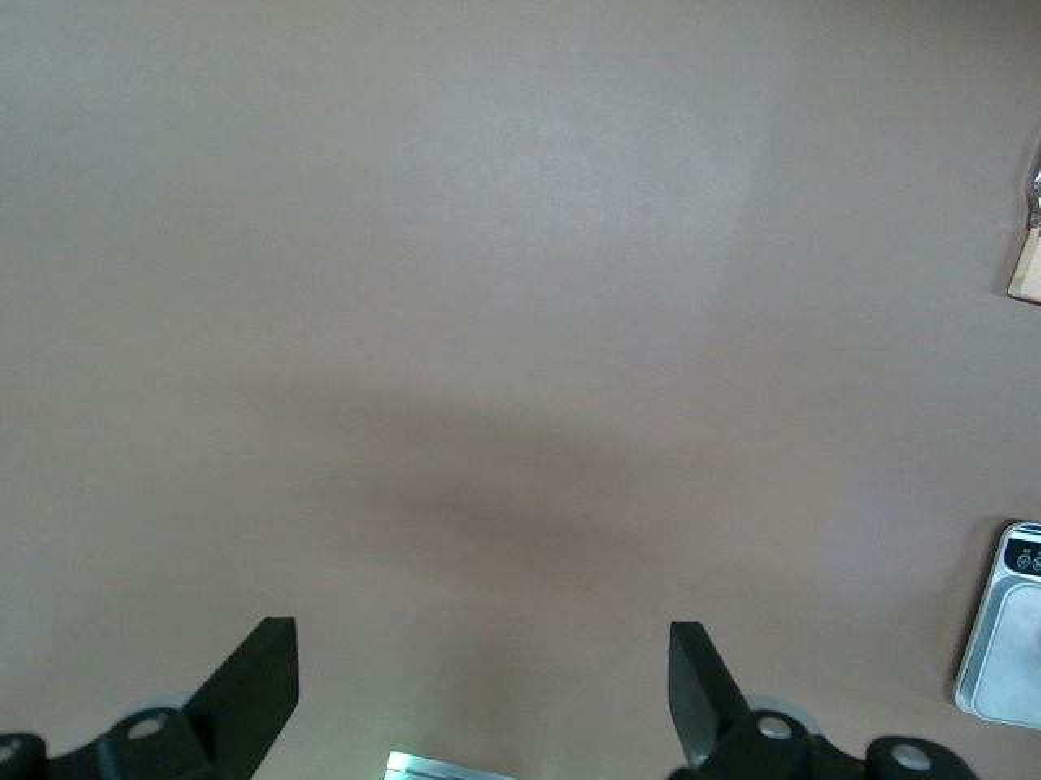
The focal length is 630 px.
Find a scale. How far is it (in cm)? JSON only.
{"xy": [1009, 650], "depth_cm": 58.8}
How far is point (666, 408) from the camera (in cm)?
58.5
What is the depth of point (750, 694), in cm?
63.9
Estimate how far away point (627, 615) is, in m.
0.63
